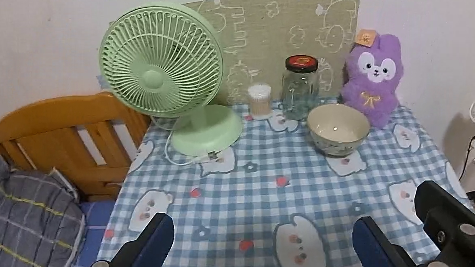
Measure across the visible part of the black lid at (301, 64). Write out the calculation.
Physical span ≈ 7.0 cm
Edges: (285, 64), (318, 64)
Span in the image = 318 - 285 = 33 px
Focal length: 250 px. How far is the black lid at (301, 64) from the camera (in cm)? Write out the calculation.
Depth = focal length * physical span / span in the image = 250 * 7.0 / 33 = 53.0 cm
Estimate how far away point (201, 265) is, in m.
0.339
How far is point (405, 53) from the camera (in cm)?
54.7
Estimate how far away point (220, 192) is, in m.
0.442
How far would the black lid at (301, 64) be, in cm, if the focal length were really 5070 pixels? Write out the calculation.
Depth = focal length * physical span / span in the image = 5070 * 7.0 / 33 = 1075.5 cm
